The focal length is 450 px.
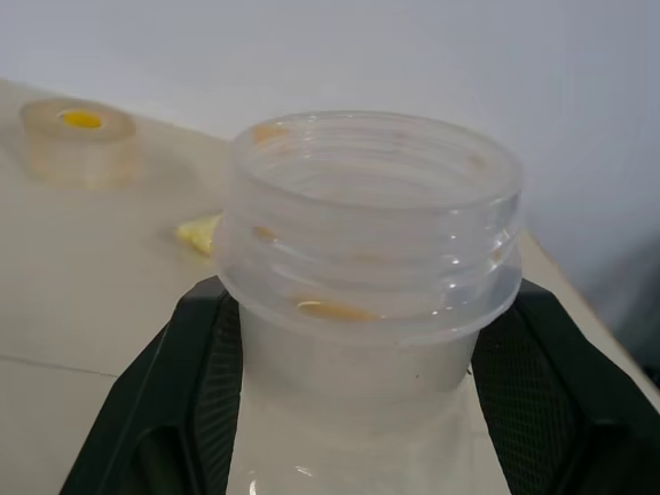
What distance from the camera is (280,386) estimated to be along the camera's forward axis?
8.1 cm

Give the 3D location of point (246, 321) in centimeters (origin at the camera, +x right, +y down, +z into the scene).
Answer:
(-1.4, 1.2, 7.6)

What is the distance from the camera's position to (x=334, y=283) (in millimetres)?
71

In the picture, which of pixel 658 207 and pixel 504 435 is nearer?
pixel 504 435

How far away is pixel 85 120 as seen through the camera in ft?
1.485

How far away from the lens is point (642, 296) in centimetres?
91.7

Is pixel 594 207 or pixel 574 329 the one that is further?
pixel 594 207

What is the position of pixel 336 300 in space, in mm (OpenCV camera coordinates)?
(1, 8, 70)

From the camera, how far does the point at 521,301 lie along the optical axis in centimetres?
7.6

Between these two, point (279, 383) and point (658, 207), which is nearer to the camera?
point (279, 383)

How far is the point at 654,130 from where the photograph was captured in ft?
2.512

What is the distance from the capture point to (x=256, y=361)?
3.15 inches

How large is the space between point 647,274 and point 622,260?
70mm

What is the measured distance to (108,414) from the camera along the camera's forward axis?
2.36 inches

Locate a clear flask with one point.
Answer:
(378,221)

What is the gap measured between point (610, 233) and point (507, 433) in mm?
903
